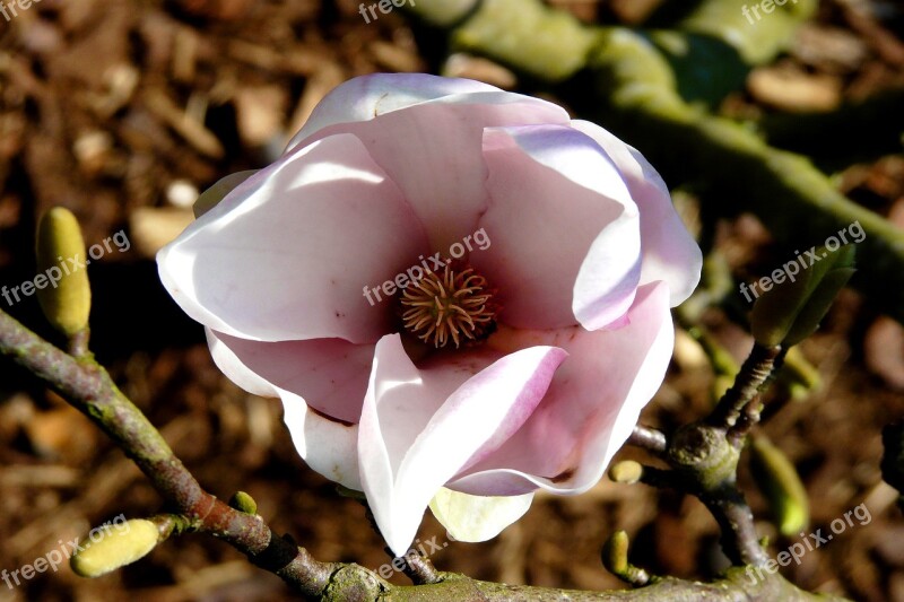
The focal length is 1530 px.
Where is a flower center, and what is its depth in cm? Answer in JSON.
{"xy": [449, 307], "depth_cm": 38.0}
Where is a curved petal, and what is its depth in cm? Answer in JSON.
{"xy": [442, 151], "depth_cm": 34.7}
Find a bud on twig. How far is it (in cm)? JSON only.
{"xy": [62, 272], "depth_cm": 29.0}
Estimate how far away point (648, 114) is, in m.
0.47
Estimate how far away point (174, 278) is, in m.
0.32
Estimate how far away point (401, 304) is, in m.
0.39
